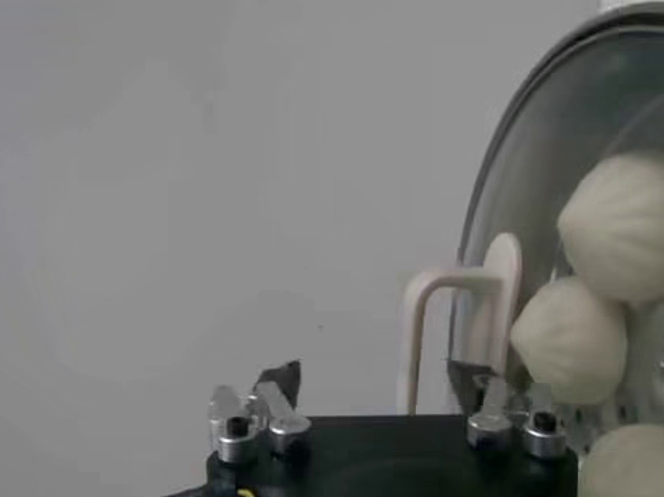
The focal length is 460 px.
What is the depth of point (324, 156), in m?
0.50
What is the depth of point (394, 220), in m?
0.51
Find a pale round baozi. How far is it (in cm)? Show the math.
Pixel: (635, 220)
Opposite edges: (622, 155), (654, 298)
Apparent size = sqrt((654 - 622)^2 + (298 - 155)^2) = 147 px
Actual size ≈ 7.0 cm
Depth = focal length * actual size / apparent size = 460 * 7.0 / 147 = 21.9 cm
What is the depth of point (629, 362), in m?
0.26
